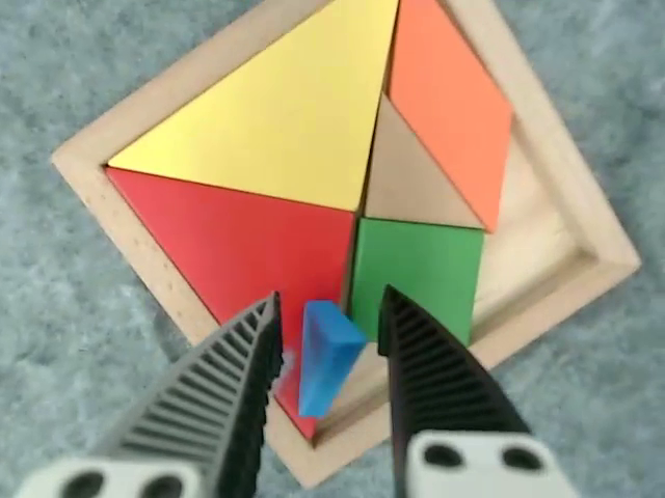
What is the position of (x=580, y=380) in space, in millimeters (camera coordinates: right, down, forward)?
(80, 42, 151)

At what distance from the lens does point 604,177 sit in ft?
0.471

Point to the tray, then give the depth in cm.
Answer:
(78, 167), 12.8 cm

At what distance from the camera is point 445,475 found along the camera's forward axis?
2.75 inches

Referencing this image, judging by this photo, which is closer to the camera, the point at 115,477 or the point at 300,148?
the point at 115,477

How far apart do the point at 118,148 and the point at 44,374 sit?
73 millimetres

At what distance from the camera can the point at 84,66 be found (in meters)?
0.134

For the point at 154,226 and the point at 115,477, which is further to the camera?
the point at 154,226

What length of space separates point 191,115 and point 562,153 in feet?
0.340

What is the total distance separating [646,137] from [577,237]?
0.038m

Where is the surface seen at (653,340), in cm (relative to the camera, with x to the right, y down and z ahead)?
(10.3, 2.9, 15.0)

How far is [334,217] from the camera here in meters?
0.133

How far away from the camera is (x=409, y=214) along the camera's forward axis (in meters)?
0.133

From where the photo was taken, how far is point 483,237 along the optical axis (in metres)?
0.134

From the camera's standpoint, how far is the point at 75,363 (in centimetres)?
14.3

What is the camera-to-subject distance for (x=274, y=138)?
0.129m

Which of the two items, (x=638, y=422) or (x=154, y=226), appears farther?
(x=638, y=422)

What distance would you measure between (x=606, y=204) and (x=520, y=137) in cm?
3.2
